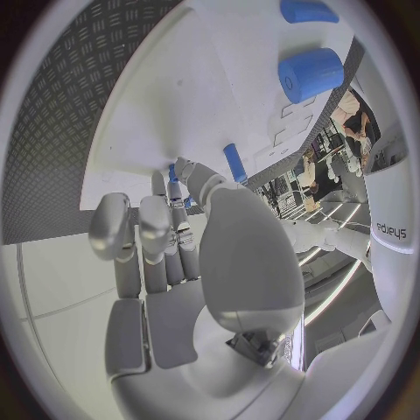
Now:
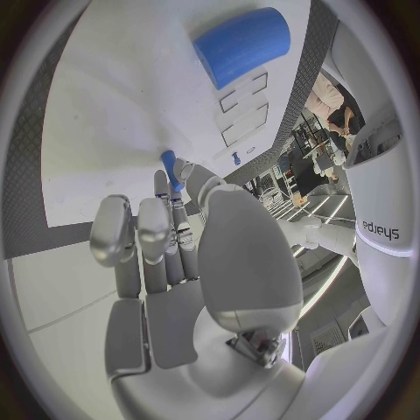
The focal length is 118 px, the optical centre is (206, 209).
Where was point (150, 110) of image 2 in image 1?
[231, 101]
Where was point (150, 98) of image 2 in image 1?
[237, 90]
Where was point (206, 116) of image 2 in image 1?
[265, 118]
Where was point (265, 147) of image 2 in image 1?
[294, 149]
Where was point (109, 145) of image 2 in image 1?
[184, 124]
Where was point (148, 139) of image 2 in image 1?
[218, 127]
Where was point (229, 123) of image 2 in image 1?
[282, 127]
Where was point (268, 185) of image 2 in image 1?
[281, 187]
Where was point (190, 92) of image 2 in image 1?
[264, 95]
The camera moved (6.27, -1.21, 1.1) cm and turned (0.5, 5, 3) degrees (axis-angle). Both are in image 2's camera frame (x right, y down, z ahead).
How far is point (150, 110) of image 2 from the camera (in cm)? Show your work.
Match in image 1: (231, 101)
Lens distortion: too large to triangulate
Depth: about 8.5 cm
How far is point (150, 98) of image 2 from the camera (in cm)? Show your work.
Match in image 1: (237, 90)
Lens distortion: too large to triangulate
Depth: about 7.6 cm
